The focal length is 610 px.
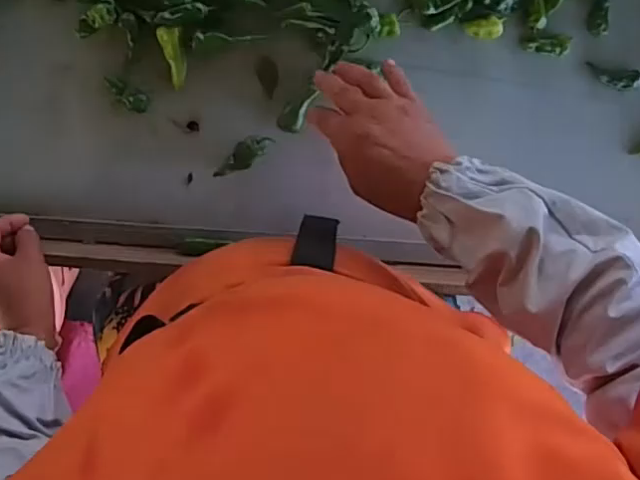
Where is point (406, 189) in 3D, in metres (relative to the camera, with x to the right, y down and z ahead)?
(0.066, -0.038, 0.460)

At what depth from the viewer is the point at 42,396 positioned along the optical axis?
44.1 cm

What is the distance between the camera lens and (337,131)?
19.20 inches

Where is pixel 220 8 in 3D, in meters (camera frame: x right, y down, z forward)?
(-0.089, -0.212, 0.527)

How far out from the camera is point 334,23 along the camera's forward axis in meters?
0.54

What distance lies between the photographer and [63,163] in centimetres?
56.2

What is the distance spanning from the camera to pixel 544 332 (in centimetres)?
38.8

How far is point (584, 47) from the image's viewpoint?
0.58 meters

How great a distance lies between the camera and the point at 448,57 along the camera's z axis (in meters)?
0.58

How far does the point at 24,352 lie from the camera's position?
447 millimetres

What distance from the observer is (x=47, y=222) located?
1.951ft
